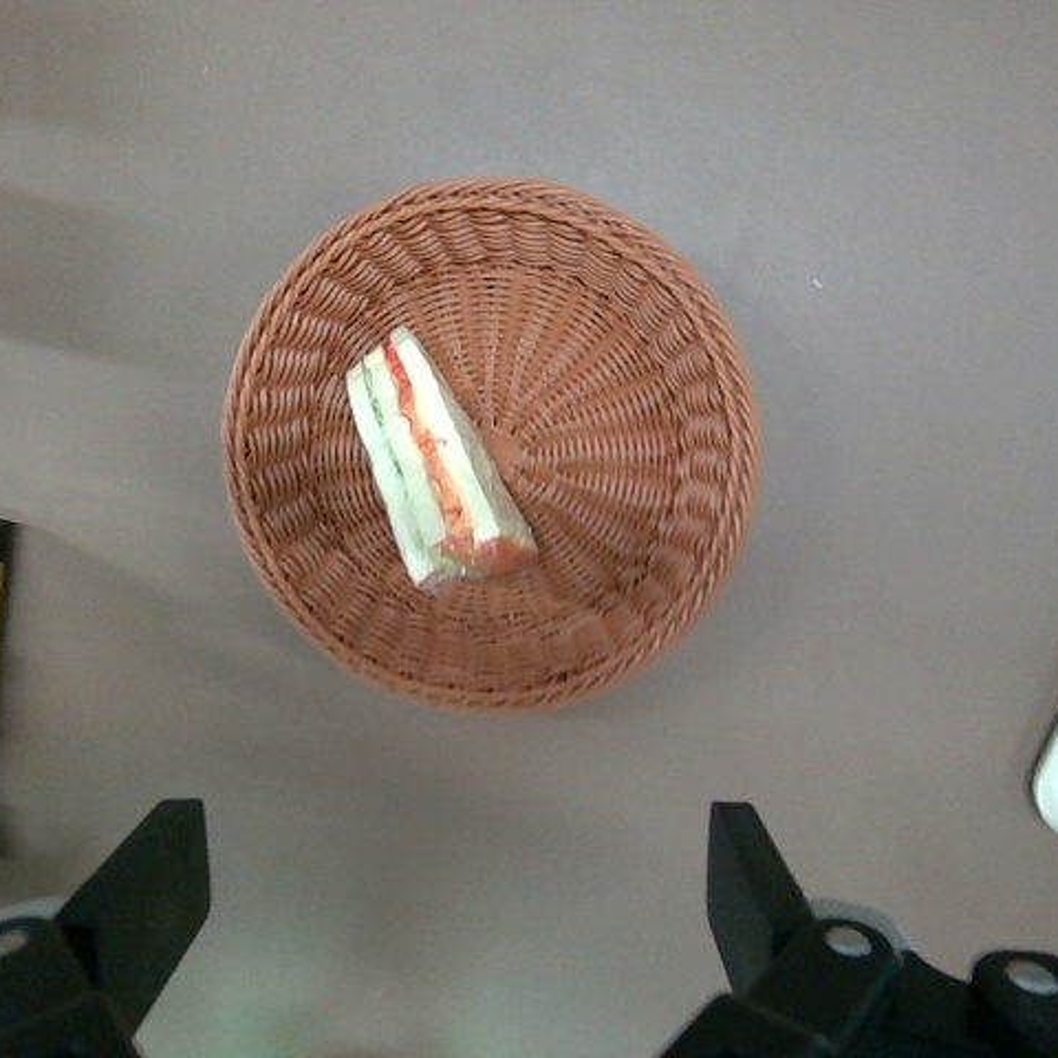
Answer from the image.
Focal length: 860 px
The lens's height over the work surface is 51.6 cm.
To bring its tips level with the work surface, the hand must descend 37.0 cm.
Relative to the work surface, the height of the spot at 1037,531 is 0.0 cm.
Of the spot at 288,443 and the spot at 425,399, the spot at 288,443 is lower.
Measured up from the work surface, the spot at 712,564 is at 5.2 cm.
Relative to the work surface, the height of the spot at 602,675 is 5.1 cm.
